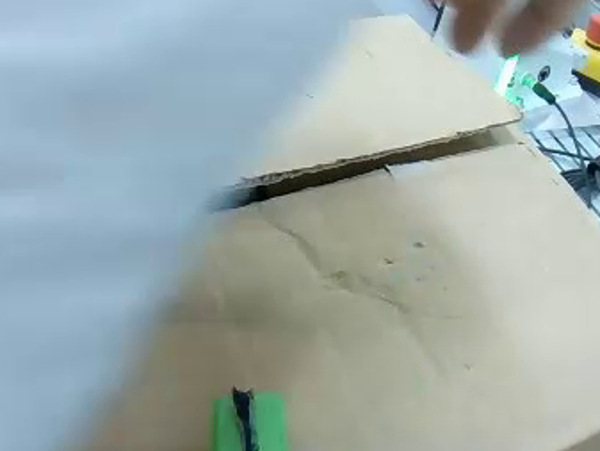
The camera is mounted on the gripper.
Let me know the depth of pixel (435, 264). about 9.0 in
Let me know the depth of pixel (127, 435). about 6.5 in
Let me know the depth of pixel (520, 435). about 7.1 in
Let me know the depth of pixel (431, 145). about 10.7 in
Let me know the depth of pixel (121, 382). about 7.0 in
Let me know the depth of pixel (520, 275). about 9.0 in
